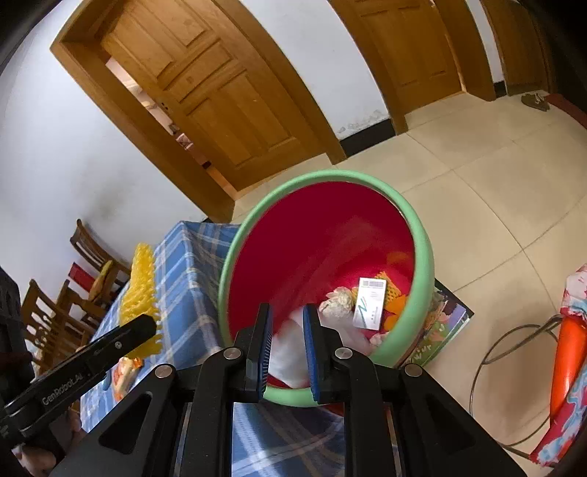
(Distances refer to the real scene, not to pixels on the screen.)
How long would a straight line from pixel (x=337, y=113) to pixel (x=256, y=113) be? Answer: I'd say 0.53 m.
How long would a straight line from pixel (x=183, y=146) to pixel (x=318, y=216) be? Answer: I'd say 1.62 m.
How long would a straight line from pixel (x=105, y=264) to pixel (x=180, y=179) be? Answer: I'd say 1.09 m.
